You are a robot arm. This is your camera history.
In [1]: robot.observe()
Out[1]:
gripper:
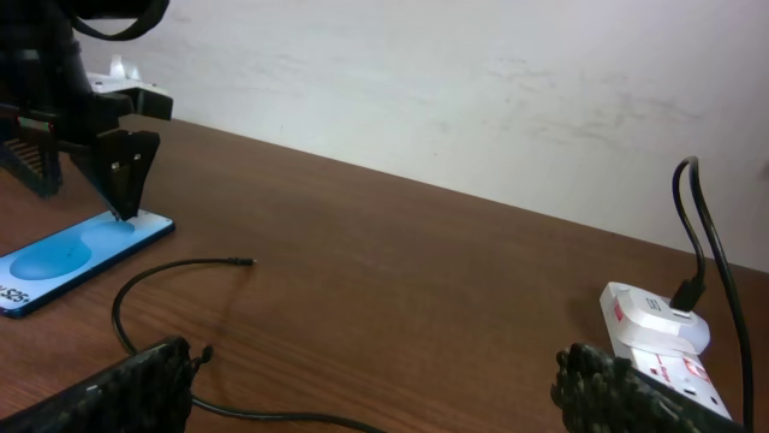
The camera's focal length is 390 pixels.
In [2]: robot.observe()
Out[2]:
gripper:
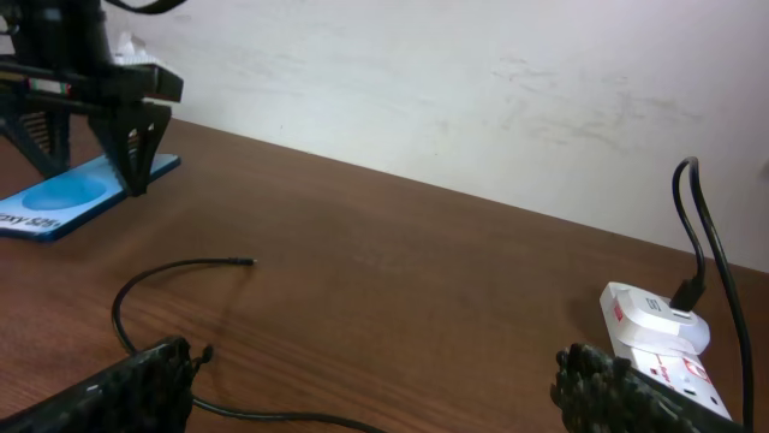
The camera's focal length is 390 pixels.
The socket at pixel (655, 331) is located 0.33m from the end effector's fingertips.
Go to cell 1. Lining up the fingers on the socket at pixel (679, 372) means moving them 0.24m right and 0.17m down.
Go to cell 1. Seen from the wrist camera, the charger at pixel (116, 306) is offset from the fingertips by 0.22m left.
